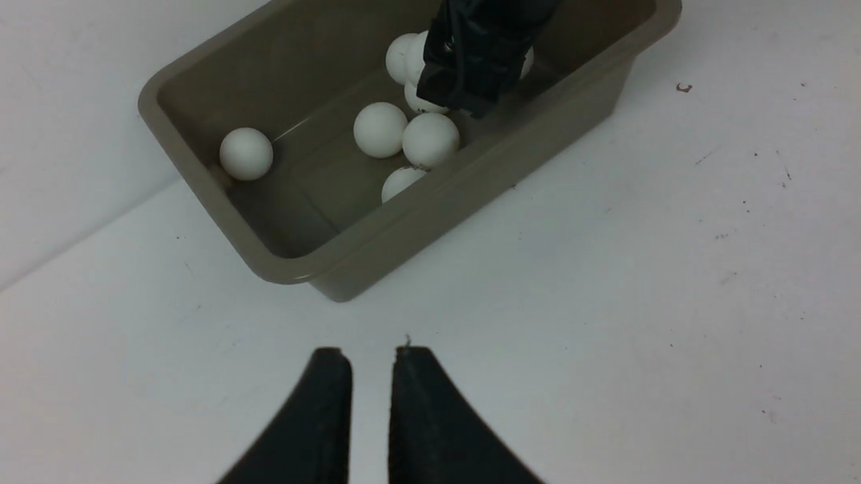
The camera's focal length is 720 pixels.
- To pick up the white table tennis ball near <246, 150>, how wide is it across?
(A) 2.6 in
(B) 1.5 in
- (B)
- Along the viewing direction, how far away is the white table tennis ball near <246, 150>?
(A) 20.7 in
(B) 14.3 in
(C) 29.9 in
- (A)
